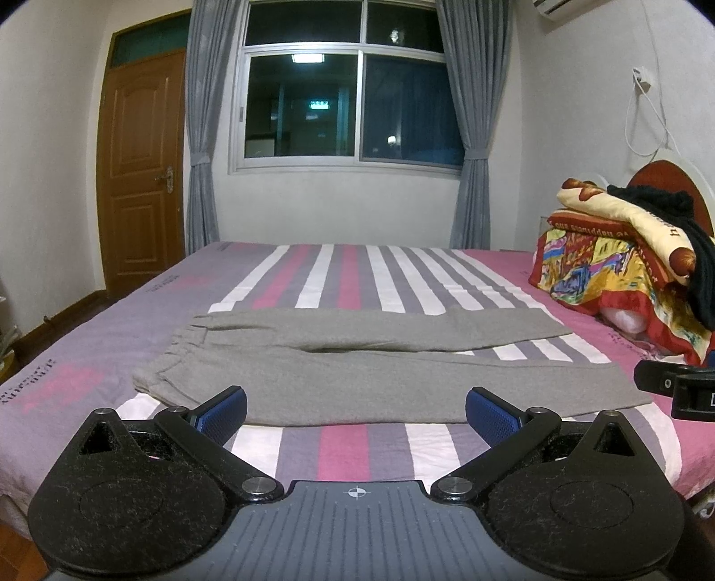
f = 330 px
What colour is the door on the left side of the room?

Brown

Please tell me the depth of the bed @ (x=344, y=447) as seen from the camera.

37 centimetres.

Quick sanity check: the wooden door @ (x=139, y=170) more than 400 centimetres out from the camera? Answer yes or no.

No.

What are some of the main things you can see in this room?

Bed, garment, door, window, curtains, blankets

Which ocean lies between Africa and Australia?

The Indian Ocean

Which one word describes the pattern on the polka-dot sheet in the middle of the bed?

Striped

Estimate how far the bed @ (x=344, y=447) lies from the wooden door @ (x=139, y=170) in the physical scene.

236 centimetres.

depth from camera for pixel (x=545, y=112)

175 centimetres.

